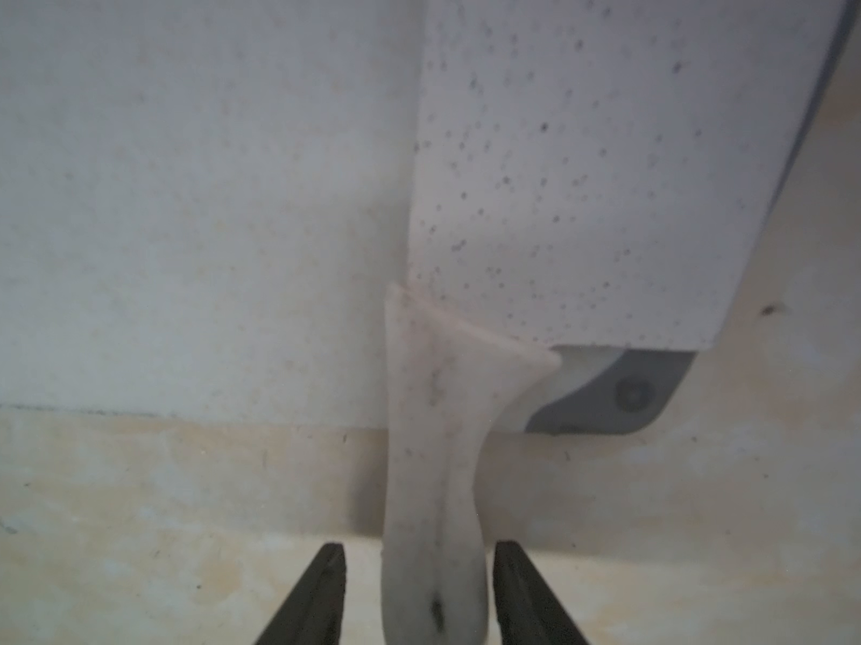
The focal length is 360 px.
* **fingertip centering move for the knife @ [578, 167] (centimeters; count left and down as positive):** [-2.8, -8.4]
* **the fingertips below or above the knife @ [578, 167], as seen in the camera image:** below
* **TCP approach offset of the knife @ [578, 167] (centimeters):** 0.8
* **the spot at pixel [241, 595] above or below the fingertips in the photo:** below
